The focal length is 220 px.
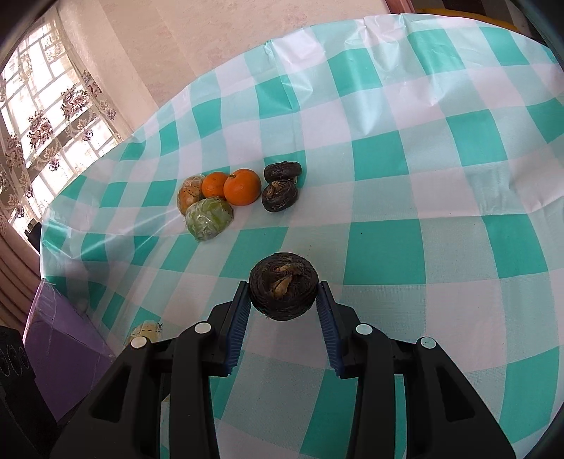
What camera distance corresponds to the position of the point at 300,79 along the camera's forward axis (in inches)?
8.93

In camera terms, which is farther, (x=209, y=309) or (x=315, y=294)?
(x=209, y=309)

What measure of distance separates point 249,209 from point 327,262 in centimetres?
12.6

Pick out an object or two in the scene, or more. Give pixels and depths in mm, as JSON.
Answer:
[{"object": "dark wrinkled fruit", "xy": [282, 286], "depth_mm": 109}]

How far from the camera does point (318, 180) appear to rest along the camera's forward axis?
0.755ft

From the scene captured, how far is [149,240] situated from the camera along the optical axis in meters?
0.312

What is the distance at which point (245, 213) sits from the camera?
0.246 m

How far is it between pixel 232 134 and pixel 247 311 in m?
0.257

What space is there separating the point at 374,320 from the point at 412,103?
22.1cm

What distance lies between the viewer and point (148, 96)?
58.0 centimetres

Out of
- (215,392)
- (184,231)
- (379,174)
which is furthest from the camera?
(184,231)

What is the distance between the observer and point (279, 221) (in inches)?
8.36

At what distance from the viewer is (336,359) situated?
0.228 feet

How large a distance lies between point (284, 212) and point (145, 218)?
0.244 meters

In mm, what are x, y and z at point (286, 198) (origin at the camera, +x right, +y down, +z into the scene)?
(2, -35, 211)

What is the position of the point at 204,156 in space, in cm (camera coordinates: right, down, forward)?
(-12.6, -12.4, 31.4)

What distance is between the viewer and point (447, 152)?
0.155 metres

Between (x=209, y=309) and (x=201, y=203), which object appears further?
(x=201, y=203)
